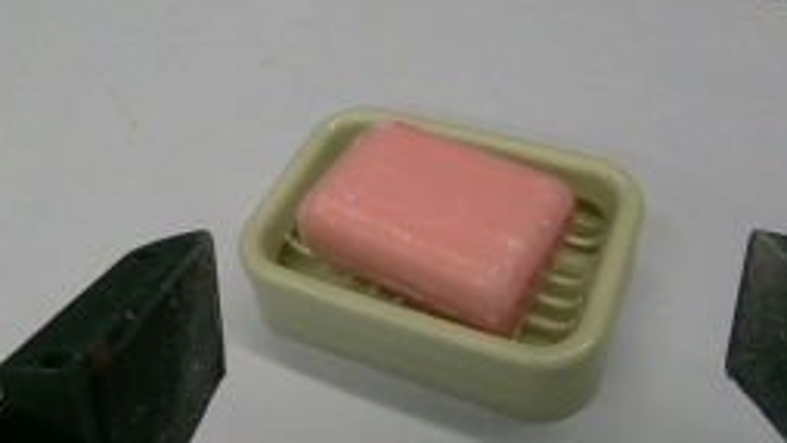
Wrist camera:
* **the soap range from camera (cm):** 20
* **grip width for the soap (cm):** 8
